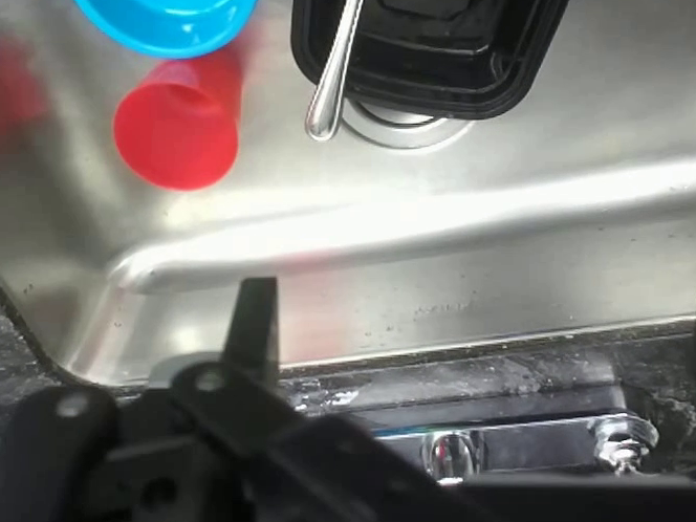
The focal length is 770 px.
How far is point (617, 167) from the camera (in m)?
0.542
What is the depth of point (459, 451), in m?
0.522
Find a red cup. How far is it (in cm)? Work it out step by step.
Pixel: (175, 123)
Opposite edges: (177, 61), (177, 189)
Size in the image = 189 - 61 = 128 px
Real size ≈ 8.0 cm
Depth = focal length · real size / size in the image = 770 · 8.0 / 128 = 48.1 cm
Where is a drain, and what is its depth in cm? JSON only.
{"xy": [398, 130], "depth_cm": 55.0}
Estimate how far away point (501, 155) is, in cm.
54.7
